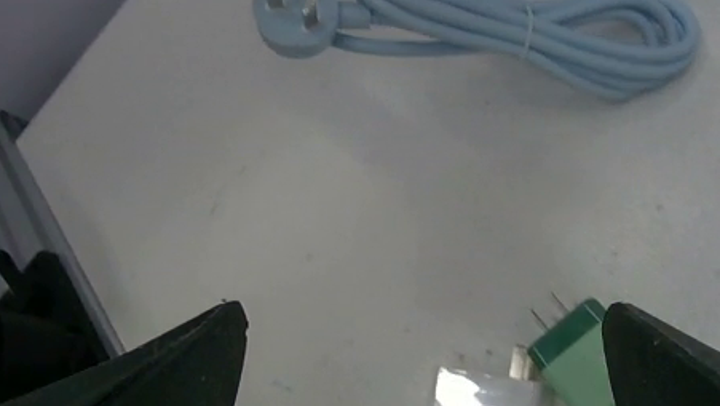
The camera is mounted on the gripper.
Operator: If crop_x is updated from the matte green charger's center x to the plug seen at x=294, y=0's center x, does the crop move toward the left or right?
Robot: left
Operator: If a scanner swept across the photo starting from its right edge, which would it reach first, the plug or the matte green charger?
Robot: the matte green charger
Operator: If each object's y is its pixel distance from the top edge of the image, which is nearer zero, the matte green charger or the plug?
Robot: the plug
